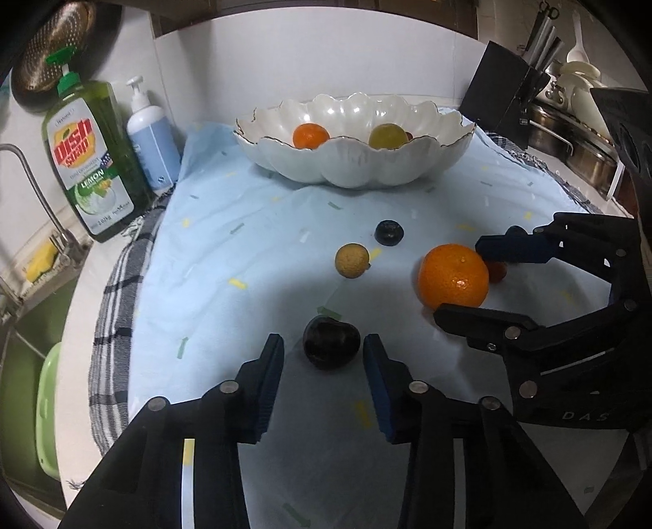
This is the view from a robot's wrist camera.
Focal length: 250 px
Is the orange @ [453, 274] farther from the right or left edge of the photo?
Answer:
Left
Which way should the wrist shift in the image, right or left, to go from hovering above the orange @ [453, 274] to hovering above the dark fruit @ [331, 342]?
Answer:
Left
